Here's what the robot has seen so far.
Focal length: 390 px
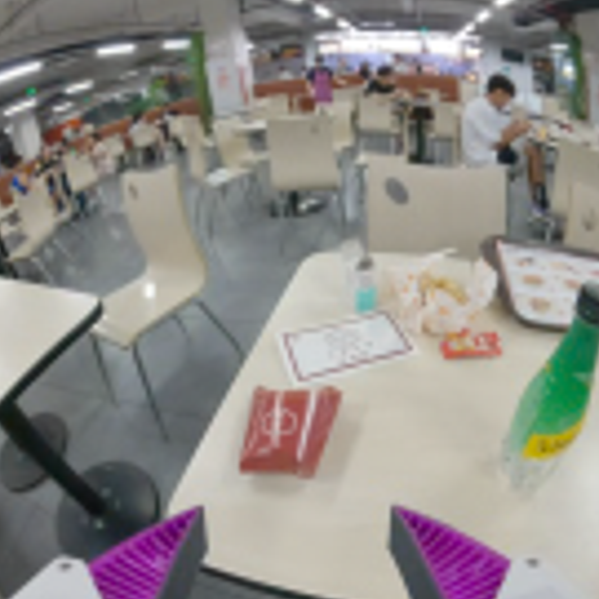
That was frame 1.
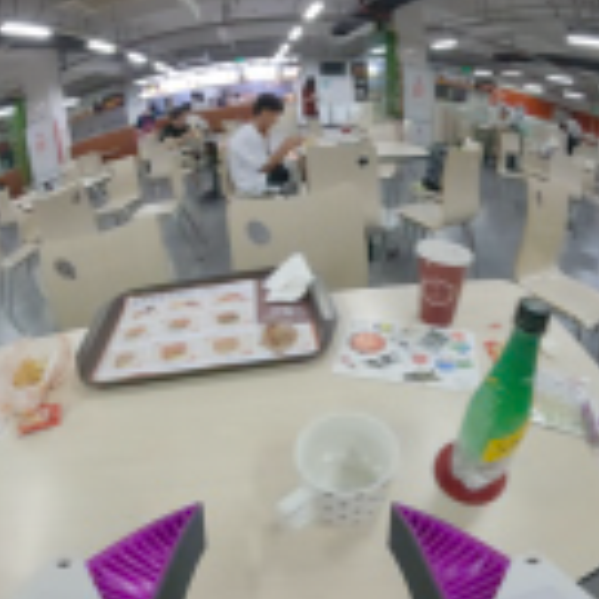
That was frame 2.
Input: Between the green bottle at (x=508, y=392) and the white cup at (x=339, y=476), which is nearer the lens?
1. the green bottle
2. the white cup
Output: 1
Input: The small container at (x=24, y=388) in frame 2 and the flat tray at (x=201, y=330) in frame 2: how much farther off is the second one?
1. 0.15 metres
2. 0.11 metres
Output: 1
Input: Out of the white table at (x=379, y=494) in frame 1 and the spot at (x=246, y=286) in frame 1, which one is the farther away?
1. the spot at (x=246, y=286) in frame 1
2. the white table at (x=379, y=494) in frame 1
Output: 1
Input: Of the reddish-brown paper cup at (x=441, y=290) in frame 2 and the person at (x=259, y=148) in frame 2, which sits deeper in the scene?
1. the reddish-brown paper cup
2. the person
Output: 2
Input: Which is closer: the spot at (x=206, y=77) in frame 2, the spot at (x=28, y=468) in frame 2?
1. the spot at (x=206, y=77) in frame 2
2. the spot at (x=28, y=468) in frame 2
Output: 2
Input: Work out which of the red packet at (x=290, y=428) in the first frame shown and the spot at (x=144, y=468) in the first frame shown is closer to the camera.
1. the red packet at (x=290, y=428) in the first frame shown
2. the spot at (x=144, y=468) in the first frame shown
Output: 1
